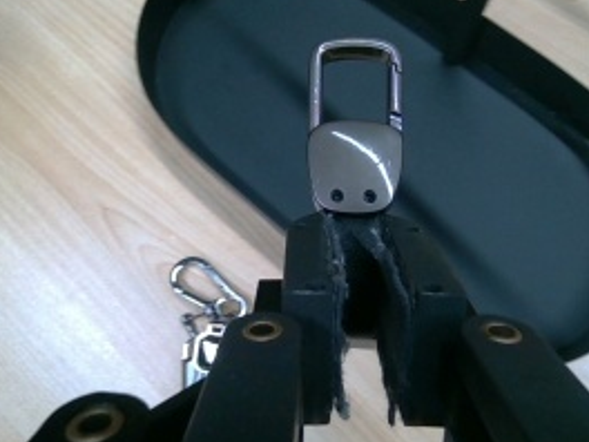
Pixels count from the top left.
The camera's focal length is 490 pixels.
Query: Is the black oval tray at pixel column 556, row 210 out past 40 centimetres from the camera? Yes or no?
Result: No.
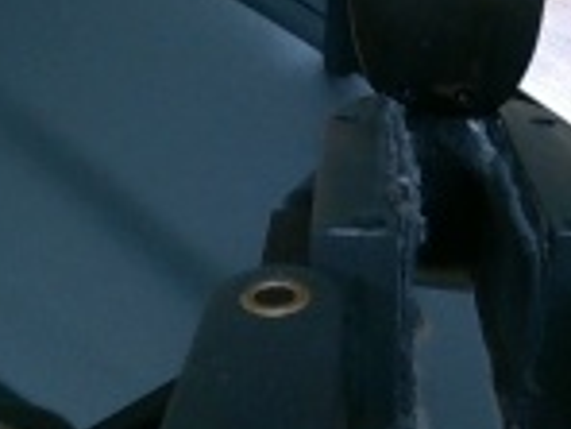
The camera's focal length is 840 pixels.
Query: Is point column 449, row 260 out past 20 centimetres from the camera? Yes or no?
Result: No.
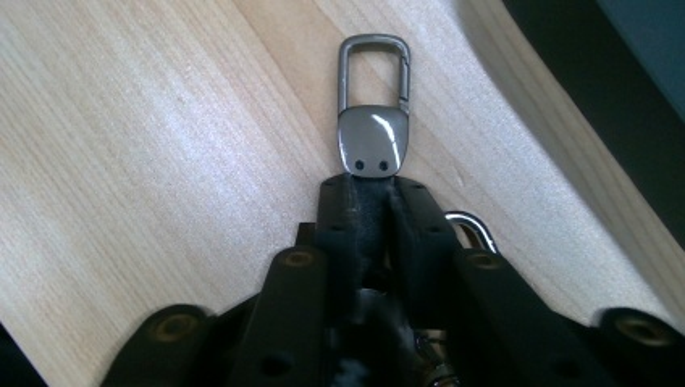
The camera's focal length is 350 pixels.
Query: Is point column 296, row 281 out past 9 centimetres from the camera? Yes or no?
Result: No.
